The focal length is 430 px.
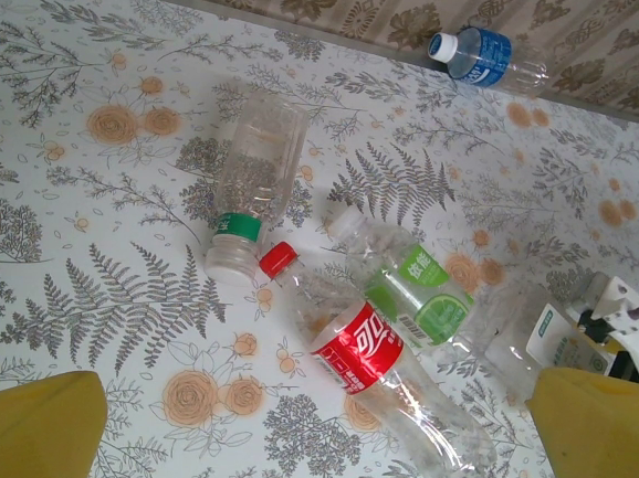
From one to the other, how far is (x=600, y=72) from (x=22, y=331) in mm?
762

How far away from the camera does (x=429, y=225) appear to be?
46.1 cm

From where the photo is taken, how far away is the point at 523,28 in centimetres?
53.6

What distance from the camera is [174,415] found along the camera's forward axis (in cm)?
31.5

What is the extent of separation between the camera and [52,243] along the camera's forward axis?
32.1 cm

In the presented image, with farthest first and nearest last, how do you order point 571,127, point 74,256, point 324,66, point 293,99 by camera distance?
point 571,127 → point 324,66 → point 293,99 → point 74,256

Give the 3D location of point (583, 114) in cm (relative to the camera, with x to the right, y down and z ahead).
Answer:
(38.9, -18.5, 63.6)

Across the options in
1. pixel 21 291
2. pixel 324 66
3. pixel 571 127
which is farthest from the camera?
pixel 571 127

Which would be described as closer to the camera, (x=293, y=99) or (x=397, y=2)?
(x=293, y=99)

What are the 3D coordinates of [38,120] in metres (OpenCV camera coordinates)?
(-0.233, -0.098, 0.346)

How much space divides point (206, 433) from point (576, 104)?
67.6 centimetres

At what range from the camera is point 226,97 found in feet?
1.375

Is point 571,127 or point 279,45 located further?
point 571,127

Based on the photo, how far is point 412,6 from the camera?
1.629 feet

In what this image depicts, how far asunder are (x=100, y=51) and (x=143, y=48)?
3.9 cm

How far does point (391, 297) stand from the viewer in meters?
0.367

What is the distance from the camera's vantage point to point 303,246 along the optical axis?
0.399 m

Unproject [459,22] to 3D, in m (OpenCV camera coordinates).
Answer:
(0.171, -0.265, 0.523)

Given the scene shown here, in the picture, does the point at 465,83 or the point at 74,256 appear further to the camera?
the point at 465,83

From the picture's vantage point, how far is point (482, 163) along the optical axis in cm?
52.3

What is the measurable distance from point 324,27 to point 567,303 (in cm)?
43.5

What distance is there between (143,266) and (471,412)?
32.4cm

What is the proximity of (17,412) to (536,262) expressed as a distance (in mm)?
527
